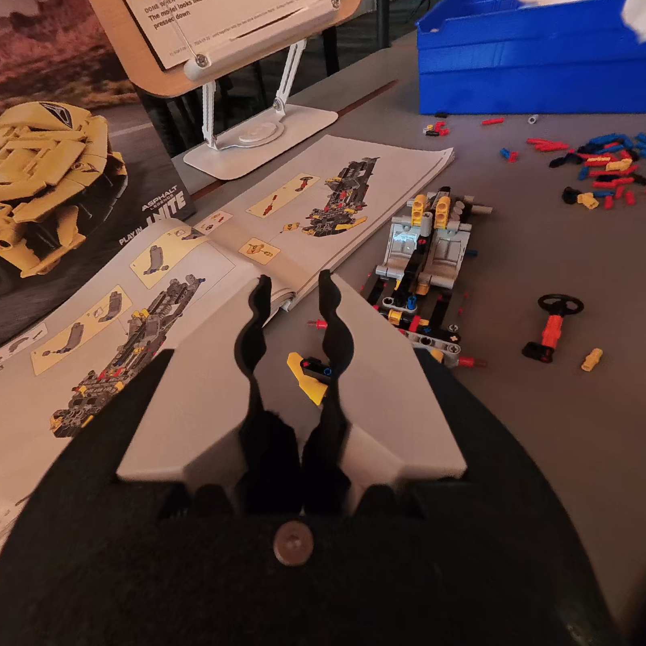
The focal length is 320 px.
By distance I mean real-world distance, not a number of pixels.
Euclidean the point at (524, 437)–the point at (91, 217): 40.6 cm
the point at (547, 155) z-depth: 35.1 cm
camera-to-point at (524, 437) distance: 18.8 cm
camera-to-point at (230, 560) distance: 4.7 cm
